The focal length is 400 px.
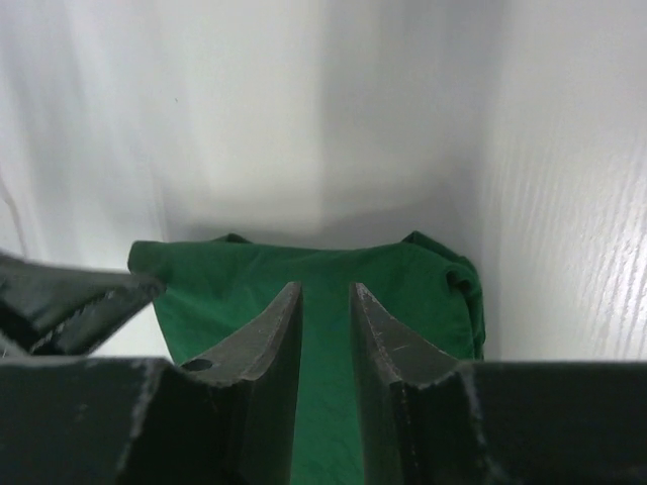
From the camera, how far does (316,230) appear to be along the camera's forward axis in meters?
0.260

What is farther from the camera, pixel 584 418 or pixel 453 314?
pixel 453 314

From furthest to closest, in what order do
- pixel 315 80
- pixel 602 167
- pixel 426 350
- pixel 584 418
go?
pixel 315 80 > pixel 602 167 > pixel 426 350 > pixel 584 418

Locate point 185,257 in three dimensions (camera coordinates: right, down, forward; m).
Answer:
(-0.100, 0.008, 0.282)

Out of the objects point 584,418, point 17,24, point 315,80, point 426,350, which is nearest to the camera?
point 584,418

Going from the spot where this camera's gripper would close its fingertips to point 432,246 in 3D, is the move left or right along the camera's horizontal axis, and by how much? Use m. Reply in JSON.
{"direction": "right", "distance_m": 0.060}

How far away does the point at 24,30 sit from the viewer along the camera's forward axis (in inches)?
13.91

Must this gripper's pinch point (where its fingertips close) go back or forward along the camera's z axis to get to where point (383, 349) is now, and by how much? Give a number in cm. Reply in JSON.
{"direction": "back", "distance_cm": 6.5}

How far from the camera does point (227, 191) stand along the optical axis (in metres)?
0.287

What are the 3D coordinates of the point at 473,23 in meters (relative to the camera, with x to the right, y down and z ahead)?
(0.069, -0.105, 0.186)

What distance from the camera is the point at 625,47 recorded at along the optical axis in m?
0.162

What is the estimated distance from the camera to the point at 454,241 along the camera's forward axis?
8.59 inches

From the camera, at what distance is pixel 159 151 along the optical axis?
310 mm

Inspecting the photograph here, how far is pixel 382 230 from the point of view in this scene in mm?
238

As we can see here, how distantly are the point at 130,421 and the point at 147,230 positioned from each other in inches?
13.56

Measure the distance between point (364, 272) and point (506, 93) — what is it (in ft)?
0.372

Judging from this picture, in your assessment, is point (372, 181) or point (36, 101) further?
point (36, 101)

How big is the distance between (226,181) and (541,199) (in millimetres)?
200

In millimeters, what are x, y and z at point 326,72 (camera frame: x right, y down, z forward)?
(-1, -99, 227)

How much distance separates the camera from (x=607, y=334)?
0.194 metres

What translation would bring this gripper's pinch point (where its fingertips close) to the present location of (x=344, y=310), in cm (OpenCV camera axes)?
(1.1, 2.0, 8.0)

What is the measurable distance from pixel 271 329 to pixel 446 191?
0.484ft

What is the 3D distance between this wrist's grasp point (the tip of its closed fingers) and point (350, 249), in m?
0.104

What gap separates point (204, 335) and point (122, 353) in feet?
0.574

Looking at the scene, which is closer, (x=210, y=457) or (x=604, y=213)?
(x=210, y=457)

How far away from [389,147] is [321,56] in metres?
0.065

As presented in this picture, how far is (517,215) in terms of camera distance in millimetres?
199
